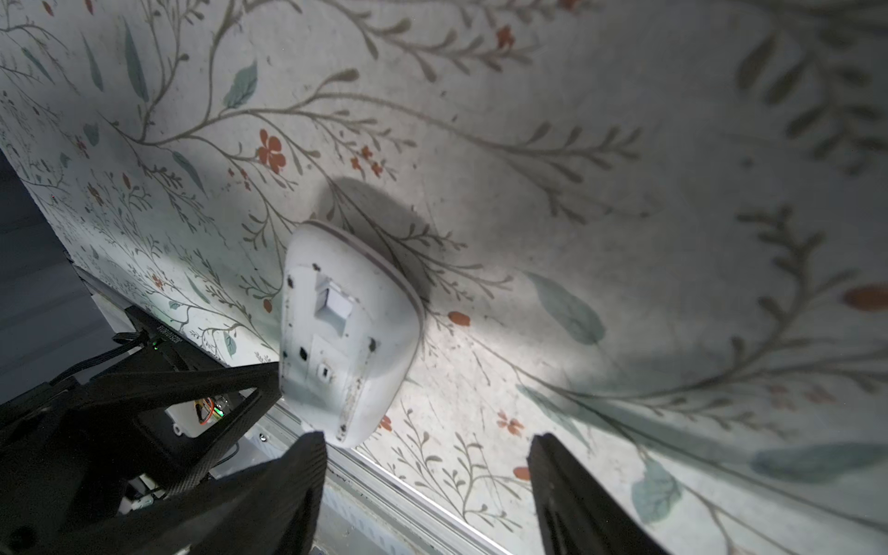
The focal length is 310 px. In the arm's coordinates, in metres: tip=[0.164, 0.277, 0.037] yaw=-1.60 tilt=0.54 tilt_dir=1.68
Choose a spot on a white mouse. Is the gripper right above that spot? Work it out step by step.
White mouse: at (353, 307)
Spot straight below the gripper: (474, 376)
Error right in the picture ~ -0.034 m
Error up in the picture ~ 0.032 m
Picture right, in the arm's axes = (cos(yaw), sin(yaw)) = (cos(-1.60), sin(-1.60)) = (-0.029, -1.000)
Picture up, in the arm's axes = (-sin(yaw), cos(yaw)) = (1.000, -0.029)
Move = error right * picture right + error up * picture up = -0.034 * (-0.029, -1.000) + 0.032 * (1.000, -0.029) = (0.033, 0.033) m
New position = tip + move = (0.164, 0.277) + (0.033, 0.033) = (0.197, 0.310) m
Length of the move = sqrt(0.033**2 + 0.033**2) = 0.047 m
Lined up (within 0.02 m)? 0.047 >= 0.02, so no
